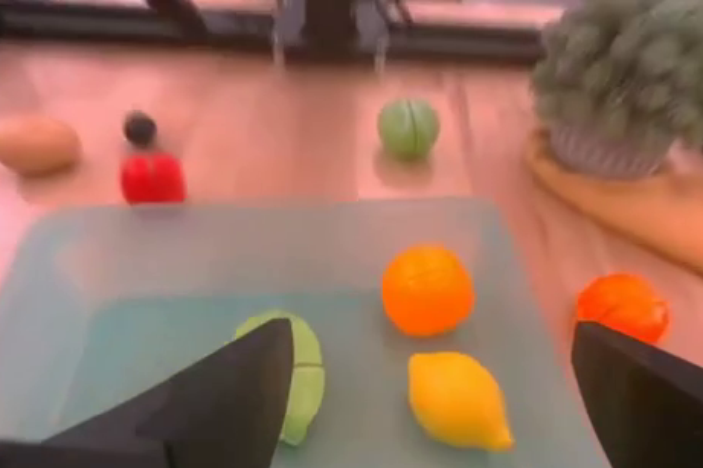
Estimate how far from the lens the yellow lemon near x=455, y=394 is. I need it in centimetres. The camera sees the yellow lemon near x=455, y=394 at a depth of 23.6 centimetres.
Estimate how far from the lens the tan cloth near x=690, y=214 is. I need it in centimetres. The camera sees the tan cloth near x=690, y=214 at a depth of 36.6 centimetres.
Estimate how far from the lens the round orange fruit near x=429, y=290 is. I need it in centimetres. The camera sees the round orange fruit near x=429, y=290 at a depth of 27.5 centimetres.
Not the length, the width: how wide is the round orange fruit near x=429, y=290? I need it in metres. The width of the round orange fruit near x=429, y=290 is 0.052 metres.
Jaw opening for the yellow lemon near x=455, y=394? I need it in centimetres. A grasp on the yellow lemon near x=455, y=394 requires a jaw opening of about 4.6 centimetres.
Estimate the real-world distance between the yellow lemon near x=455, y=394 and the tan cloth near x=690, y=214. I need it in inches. Straight-line distance, the yellow lemon near x=455, y=394 to the tan cloth near x=690, y=214: 10.0 inches.
